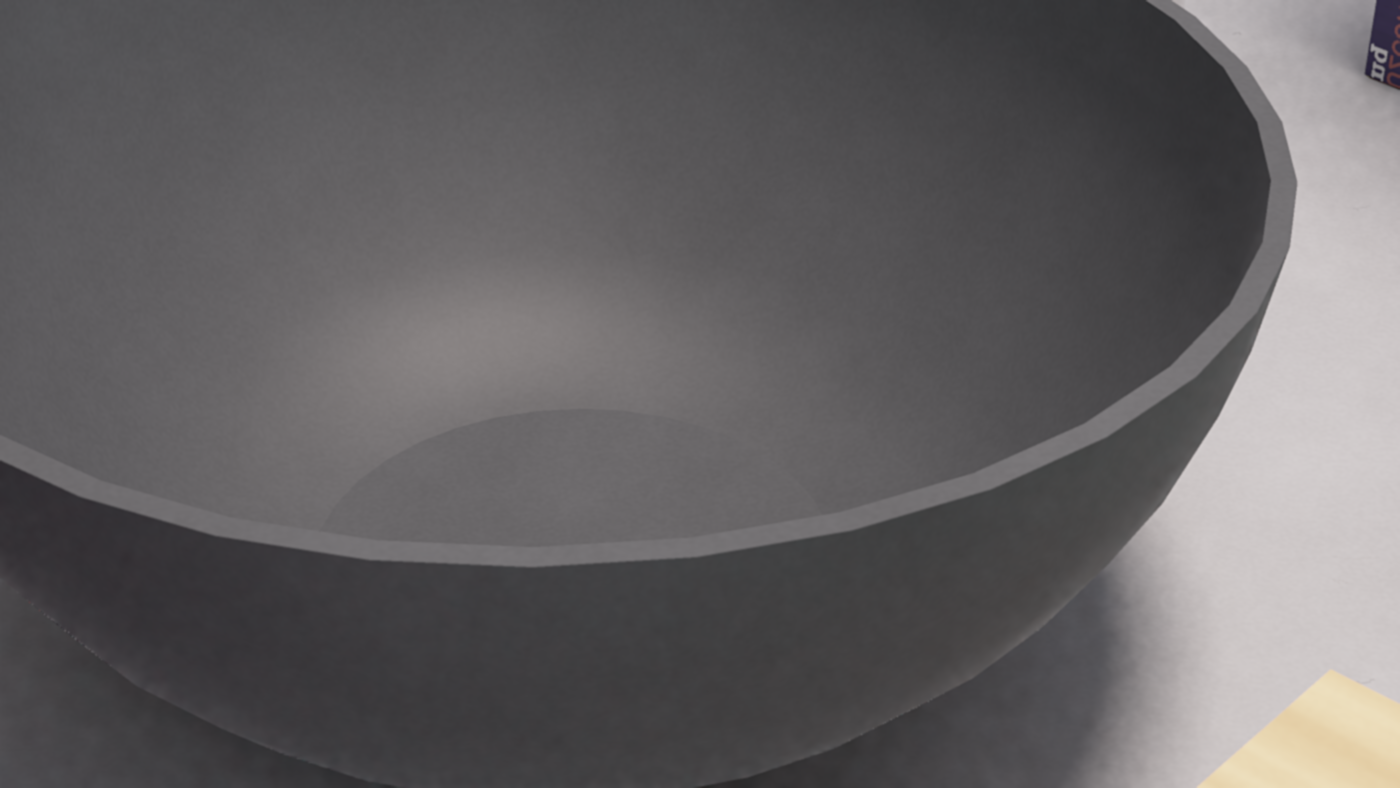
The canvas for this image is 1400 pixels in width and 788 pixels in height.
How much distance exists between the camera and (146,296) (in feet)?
1.159

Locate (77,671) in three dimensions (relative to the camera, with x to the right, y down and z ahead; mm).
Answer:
(-79, 35, 326)

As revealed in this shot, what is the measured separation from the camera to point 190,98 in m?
0.363

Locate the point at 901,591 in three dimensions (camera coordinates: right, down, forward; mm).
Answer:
(19, 19, 248)

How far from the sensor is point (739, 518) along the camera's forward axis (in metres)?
0.347

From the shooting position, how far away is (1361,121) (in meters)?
0.453

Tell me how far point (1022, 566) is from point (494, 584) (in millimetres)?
55

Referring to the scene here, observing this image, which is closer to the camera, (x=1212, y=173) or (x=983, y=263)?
(x=1212, y=173)

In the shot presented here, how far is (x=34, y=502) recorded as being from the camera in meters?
0.249

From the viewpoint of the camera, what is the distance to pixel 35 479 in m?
0.246

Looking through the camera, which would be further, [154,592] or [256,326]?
[256,326]

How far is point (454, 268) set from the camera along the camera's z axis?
0.379 metres

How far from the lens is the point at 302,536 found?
237mm

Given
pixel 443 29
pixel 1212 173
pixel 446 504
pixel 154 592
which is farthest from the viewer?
pixel 443 29

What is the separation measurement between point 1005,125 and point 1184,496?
0.189 feet

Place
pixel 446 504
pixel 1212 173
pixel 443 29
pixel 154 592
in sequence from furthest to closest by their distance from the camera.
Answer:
pixel 443 29 > pixel 446 504 > pixel 1212 173 > pixel 154 592

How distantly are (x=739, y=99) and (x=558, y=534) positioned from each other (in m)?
0.077

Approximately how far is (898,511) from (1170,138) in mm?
109

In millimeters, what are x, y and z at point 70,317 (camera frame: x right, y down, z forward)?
(-84, -10, 341)

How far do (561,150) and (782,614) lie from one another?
0.154 m

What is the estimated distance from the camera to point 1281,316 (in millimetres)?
398
